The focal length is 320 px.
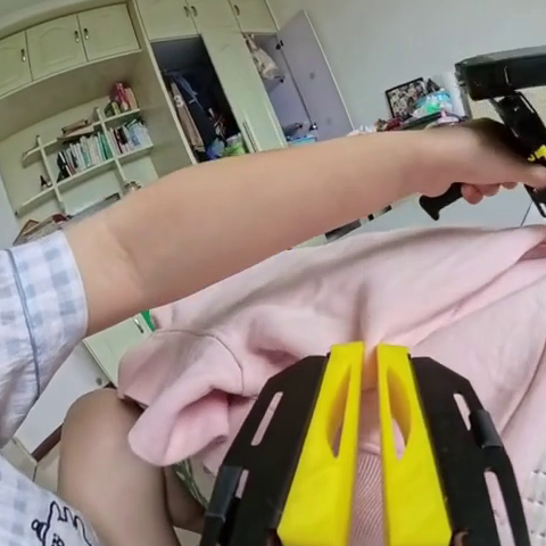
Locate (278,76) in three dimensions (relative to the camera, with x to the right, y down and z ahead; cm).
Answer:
(-5.9, -181.5, 278.8)

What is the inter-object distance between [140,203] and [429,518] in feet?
0.753

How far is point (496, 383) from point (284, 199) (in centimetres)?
16.9

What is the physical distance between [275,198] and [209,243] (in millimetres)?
52

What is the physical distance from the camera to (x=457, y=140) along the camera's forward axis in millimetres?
194

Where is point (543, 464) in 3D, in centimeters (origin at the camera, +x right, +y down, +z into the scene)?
(12.0, 8.4, 9.0)

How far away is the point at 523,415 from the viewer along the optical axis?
10.8 cm

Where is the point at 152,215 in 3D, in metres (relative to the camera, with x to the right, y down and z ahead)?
(-0.080, -0.039, 0.212)

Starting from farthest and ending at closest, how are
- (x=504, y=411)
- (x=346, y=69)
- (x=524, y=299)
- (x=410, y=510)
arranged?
(x=346, y=69) > (x=524, y=299) > (x=504, y=411) > (x=410, y=510)

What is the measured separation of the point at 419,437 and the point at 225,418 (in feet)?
0.630

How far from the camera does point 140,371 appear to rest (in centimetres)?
38.8

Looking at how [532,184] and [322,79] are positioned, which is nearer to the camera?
[532,184]

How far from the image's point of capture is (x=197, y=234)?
8.43 inches

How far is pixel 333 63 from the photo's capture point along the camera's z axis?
2453mm

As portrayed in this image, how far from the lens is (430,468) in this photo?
5.7cm

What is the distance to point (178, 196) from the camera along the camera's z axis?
0.692 ft

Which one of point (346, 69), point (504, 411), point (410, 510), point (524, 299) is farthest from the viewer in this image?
point (346, 69)

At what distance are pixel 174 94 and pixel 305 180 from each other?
2.658 meters

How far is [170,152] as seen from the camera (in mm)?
2525

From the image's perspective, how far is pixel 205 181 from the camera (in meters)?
0.211

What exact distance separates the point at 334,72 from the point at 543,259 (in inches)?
112.09

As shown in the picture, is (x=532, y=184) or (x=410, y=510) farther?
(x=532, y=184)

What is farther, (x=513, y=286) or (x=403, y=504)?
(x=513, y=286)
